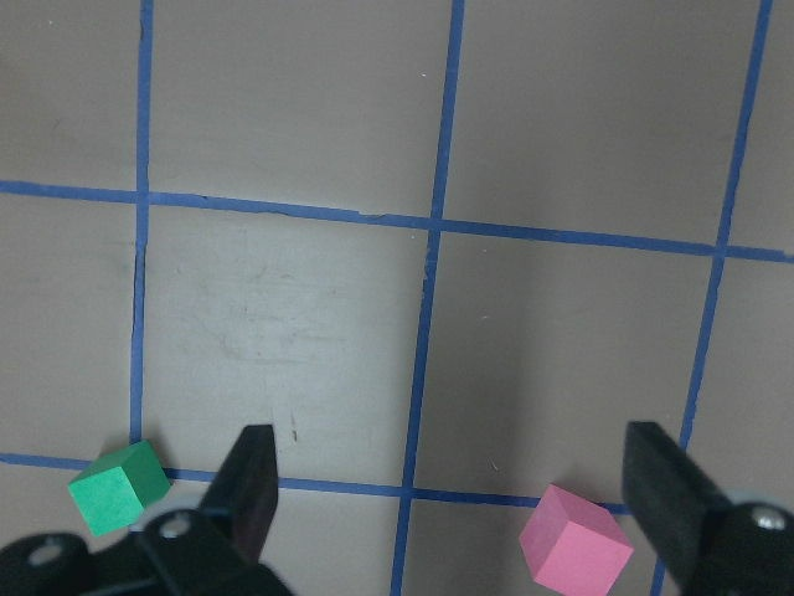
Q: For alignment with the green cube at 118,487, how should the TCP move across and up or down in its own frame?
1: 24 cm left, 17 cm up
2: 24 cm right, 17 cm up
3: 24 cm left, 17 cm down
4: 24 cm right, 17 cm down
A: 3: 24 cm left, 17 cm down
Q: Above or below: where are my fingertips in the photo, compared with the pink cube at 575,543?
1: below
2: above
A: 2: above
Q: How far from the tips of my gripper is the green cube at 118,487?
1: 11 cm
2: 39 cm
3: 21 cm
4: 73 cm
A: 2: 39 cm
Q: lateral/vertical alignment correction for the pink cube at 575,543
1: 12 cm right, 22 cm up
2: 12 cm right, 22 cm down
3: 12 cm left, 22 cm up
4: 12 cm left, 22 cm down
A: 2: 12 cm right, 22 cm down
